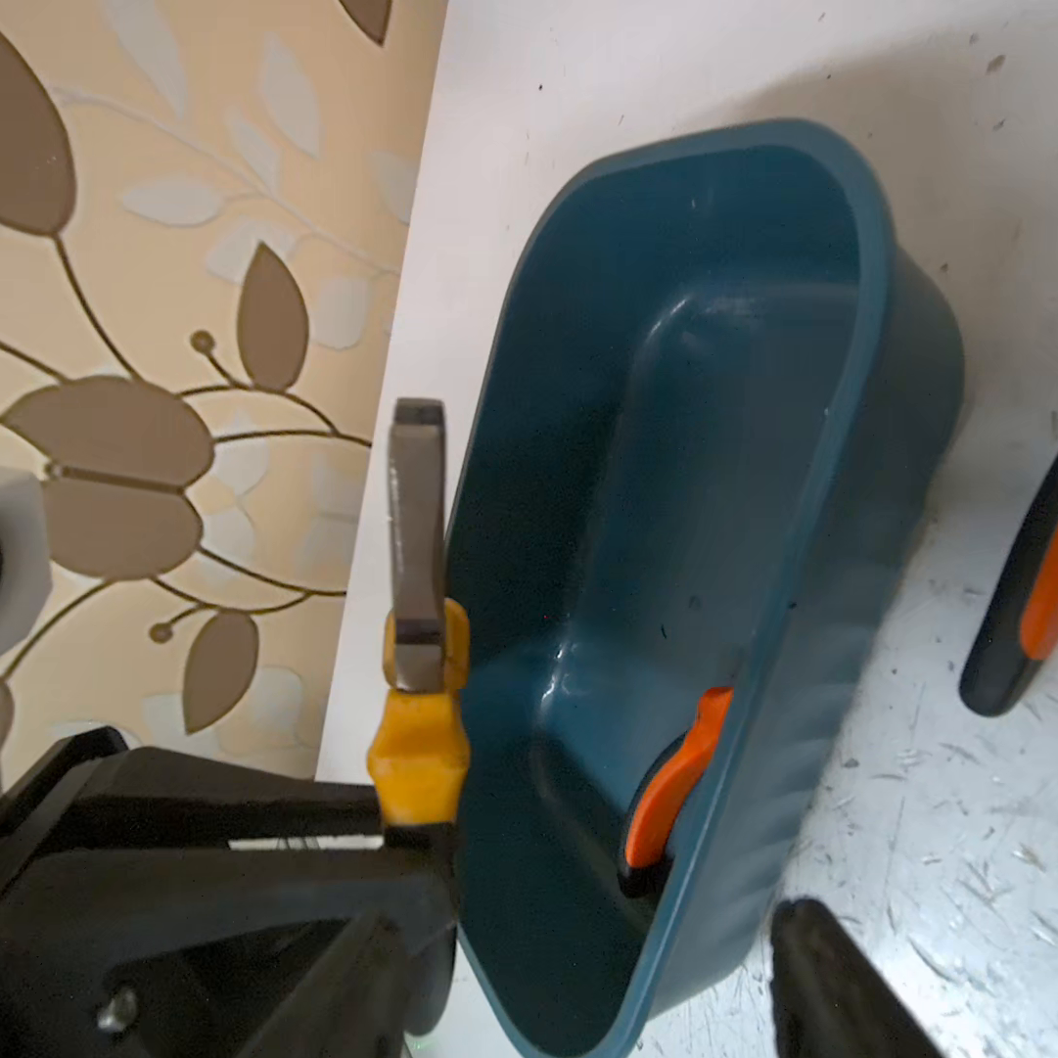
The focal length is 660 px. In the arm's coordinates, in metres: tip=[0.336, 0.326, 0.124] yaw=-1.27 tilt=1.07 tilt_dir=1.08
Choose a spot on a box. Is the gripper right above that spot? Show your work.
Box: pixel (743, 405)
Spot straight below the gripper: (953, 859)
Gap right in the image: about -0.050 m
Gap up in the image: about 0.132 m
Image right, in the arm's axes = (cos(yaw), sin(yaw)) = (cos(-1.27), sin(-1.27)) = (0.296, -0.955)
Image up, in the arm's axes = (-sin(yaw), cos(yaw)) = (0.955, 0.296)
Move = gap right * image right + gap up * image up = -0.050 * (0.296, -0.955) + 0.132 * (0.955, 0.296) = (0.111, 0.087) m
New position = tip + move = (0.336, 0.326) + (0.111, 0.087) = (0.447, 0.413) m
Distance to move = sqrt(0.111^2 + 0.087^2) = 0.141 m
Lined up (within 0.02 m)? 0.141 >= 0.02, so no
